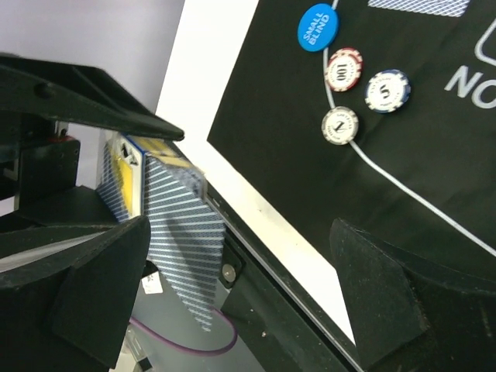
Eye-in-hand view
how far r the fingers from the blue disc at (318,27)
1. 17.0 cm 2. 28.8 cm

2

